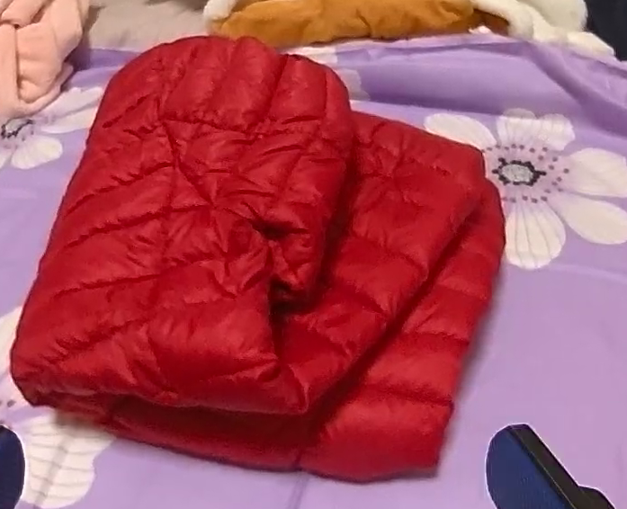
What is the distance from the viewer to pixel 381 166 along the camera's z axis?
0.349m

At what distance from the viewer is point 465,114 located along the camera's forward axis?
0.571 metres

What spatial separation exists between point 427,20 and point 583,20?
20.9 centimetres

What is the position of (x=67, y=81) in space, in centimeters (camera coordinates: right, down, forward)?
(-34.7, -25.2, 71.1)

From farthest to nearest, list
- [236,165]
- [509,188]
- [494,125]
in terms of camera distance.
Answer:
1. [494,125]
2. [509,188]
3. [236,165]

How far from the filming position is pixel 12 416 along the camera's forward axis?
1.034 feet

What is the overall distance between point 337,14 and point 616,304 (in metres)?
0.415

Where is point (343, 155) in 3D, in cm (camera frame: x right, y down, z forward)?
(1.7, -5.5, 30.4)

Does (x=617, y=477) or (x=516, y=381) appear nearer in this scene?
(x=617, y=477)

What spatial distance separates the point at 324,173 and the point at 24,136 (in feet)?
1.614

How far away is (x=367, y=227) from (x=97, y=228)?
0.150 meters

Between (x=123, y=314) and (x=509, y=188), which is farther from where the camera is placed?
(x=509, y=188)

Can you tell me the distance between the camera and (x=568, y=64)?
514 millimetres

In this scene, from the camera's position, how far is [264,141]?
29.7 centimetres

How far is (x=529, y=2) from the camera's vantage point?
0.560 meters

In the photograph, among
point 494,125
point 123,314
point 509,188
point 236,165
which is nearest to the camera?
point 123,314

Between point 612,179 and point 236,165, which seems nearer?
point 236,165

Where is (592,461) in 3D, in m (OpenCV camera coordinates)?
(0.163, 0.117, 0.274)

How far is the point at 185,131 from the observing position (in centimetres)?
30.4

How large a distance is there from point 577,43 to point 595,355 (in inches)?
14.64

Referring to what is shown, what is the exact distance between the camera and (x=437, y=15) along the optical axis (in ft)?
1.807

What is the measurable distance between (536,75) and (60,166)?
0.520m

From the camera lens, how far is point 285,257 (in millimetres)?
264
